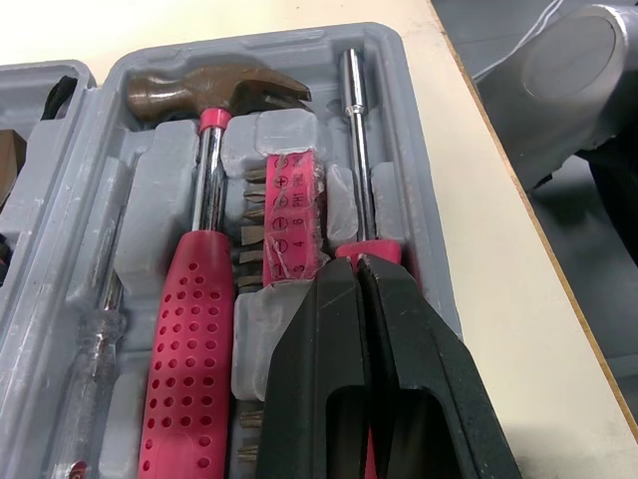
* **far object the tool case at column 394, row 120 vs the surface at column 84, row 298:** tool case at column 394, row 120
* **viewer distance to the surface at column 253, row 297 (centimeters):** 10.7
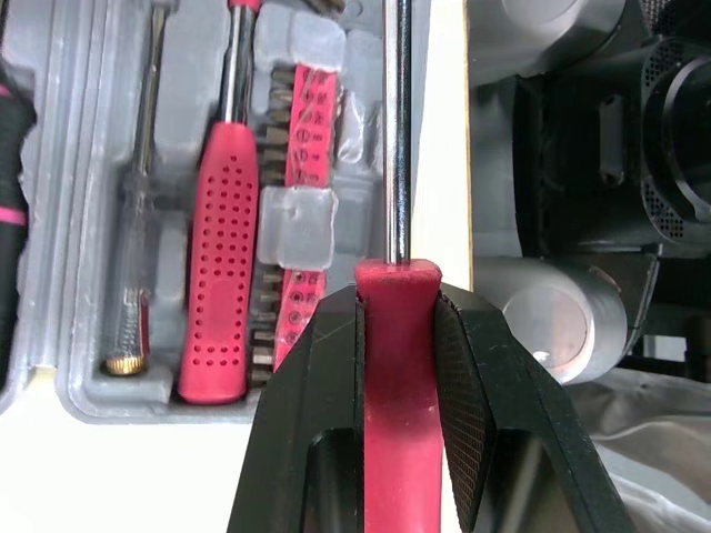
* **far object the surface at column 401, row 390 vs the thin little screwdriver at column 139, row 255:** thin little screwdriver at column 139, row 255
* **viewer distance to the surface at column 218, row 240 (centimeters):** 15.5
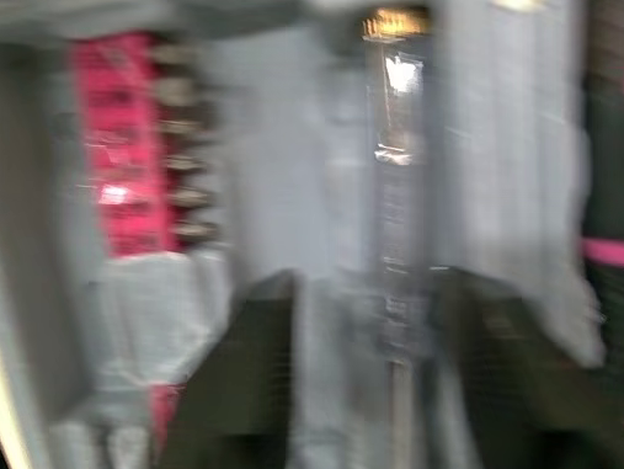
* **far object the surface at column 204, row 261 vs the surface at column 517, row 331:** surface at column 204, row 261
* **viewer distance to the surface at column 328, row 90 (centimeters):** 10.5
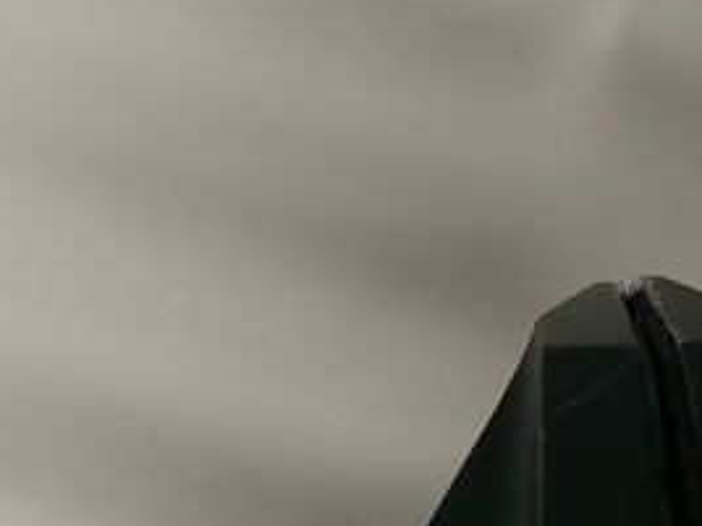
* **far object the surface at column 375, row 43 vs the surface at column 467, row 506:** surface at column 375, row 43
* **viewer distance to the surface at column 682, row 469 (centimeters):** 6.5
